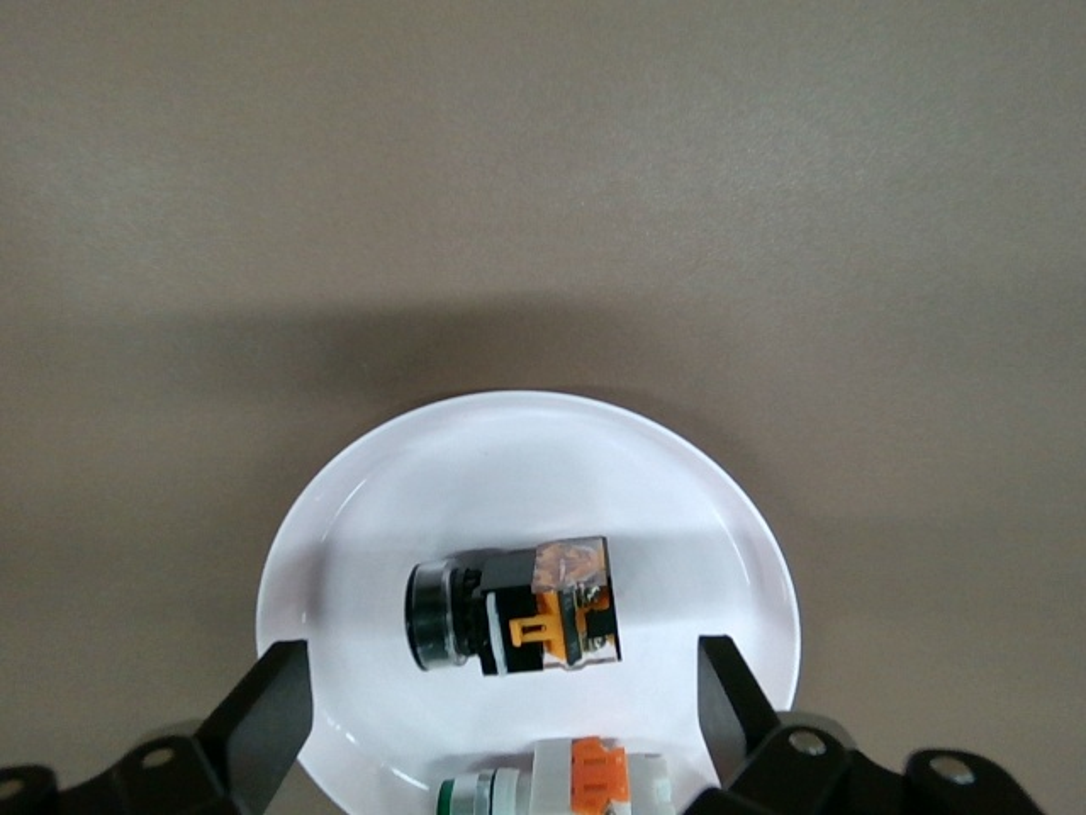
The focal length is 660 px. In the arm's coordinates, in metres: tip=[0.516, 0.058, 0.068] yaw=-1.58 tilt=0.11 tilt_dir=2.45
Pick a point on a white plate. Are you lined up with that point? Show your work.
White plate: pixel (506, 467)
Going straight down, the gripper lands at: (521, 569)
Gap right in the image ≈ -0.006 m
Gap up in the image ≈ 0.027 m
Image right, in the arm's axes = (cos(yaw), sin(yaw)) = (cos(-1.58), sin(-1.58)) = (-0.009, -1.000)
Image up, in the arm's axes = (-sin(yaw), cos(yaw)) = (1.000, -0.009)
Move = gap right * image right + gap up * image up = -0.006 * (-0.009, -1.000) + 0.027 * (1.000, -0.009) = (0.027, 0.006) m
Target = tip + move = (0.516, 0.058) + (0.027, 0.006) = (0.543, 0.064) m
Distance to move = sqrt(0.027^2 + 0.006^2) = 0.028 m
Lined up (within 0.02 m)? 0.028 >= 0.02, so no
